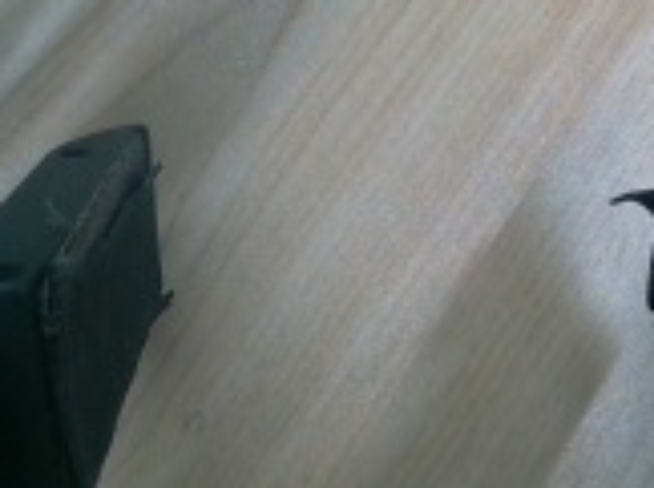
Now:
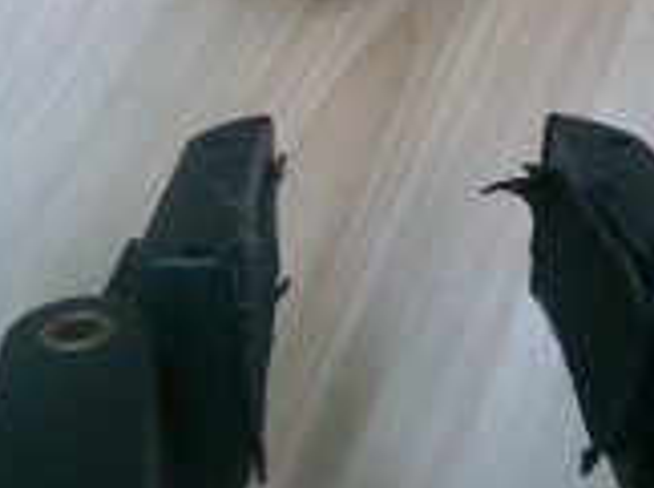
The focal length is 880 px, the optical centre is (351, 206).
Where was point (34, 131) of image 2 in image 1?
out of view
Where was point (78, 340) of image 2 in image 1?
on the gripper
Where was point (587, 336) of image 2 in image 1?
on the gripper
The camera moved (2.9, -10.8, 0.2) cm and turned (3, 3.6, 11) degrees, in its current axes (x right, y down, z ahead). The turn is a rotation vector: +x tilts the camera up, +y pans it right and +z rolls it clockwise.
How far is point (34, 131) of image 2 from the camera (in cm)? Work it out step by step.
Same point in image 1: out of view, so can't triangulate
Estimated depth: about 14.8 cm
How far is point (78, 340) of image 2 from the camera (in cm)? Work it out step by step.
Same point in image 1: it moves with the camera, so can't triangulate
Estimated depth: about 7.5 cm
